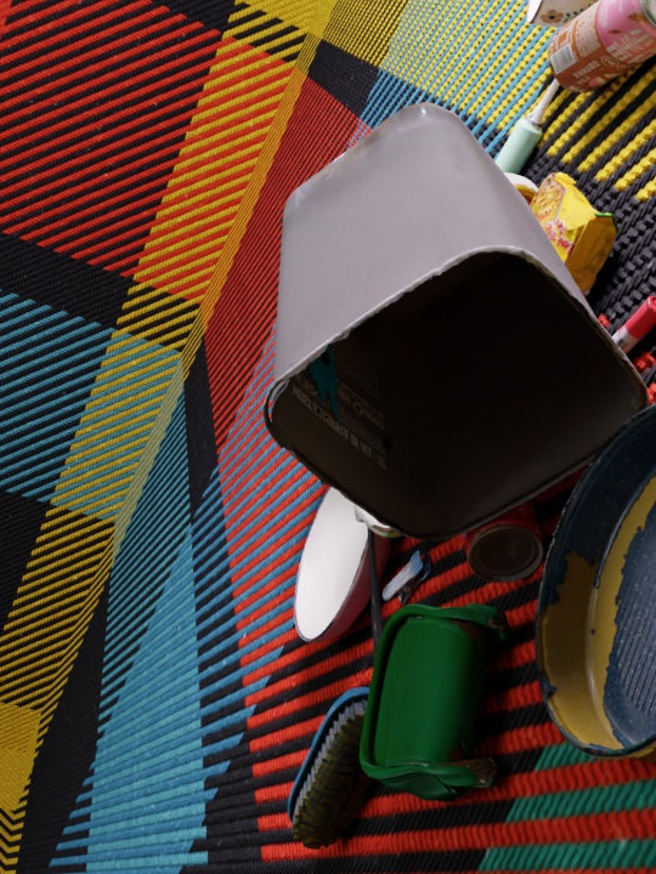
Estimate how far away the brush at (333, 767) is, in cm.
92.9
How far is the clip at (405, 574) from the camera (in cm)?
96.3
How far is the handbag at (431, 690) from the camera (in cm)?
77.7
